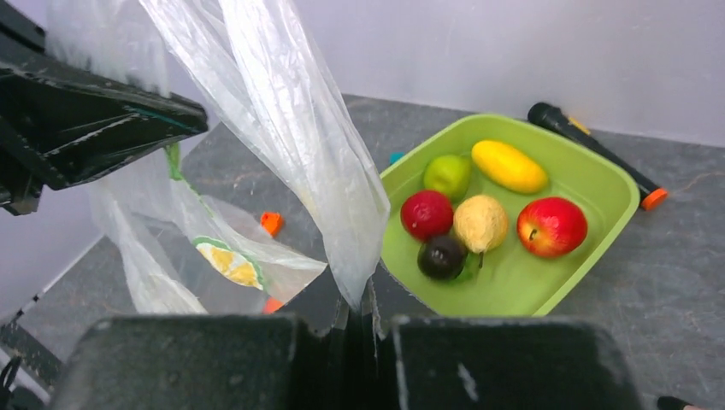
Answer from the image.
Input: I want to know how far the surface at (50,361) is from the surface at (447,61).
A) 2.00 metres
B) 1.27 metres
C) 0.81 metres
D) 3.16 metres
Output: C
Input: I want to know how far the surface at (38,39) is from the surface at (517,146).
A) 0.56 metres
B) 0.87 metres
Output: A
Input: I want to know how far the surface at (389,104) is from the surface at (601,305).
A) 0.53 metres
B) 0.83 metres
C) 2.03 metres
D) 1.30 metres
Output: A
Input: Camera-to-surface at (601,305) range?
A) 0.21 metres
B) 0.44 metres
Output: B
